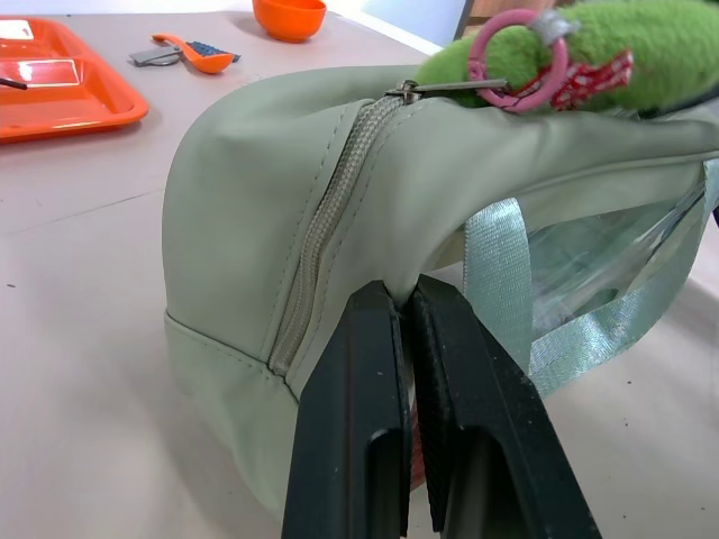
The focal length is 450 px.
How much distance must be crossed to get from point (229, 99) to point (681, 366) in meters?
0.332

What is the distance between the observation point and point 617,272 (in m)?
0.202

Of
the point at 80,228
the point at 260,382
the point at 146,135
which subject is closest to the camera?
the point at 260,382

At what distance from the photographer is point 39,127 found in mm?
322

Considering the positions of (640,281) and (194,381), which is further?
(640,281)

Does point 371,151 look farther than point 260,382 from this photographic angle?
No

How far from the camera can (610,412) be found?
25.9 cm

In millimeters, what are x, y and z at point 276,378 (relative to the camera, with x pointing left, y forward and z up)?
(25, 133, -33)

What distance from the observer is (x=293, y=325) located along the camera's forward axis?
0.125 meters

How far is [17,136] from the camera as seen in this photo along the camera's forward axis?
1.054 feet

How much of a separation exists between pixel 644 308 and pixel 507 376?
0.183 metres

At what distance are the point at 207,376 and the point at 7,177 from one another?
259 mm

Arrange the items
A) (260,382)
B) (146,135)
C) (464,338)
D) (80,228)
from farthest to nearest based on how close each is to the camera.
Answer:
(146,135), (80,228), (260,382), (464,338)

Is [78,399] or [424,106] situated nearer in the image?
[424,106]

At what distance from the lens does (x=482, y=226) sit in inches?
4.04

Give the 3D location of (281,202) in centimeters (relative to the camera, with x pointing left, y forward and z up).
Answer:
(2.1, 11.7, 1.8)

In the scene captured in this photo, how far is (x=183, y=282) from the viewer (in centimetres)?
14.4

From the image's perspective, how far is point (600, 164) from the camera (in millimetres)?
122

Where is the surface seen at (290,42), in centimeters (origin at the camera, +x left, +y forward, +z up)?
(10.4, 66.2, 34.4)

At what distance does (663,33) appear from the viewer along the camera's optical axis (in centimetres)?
10.0

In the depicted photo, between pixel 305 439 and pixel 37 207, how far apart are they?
1.009 feet
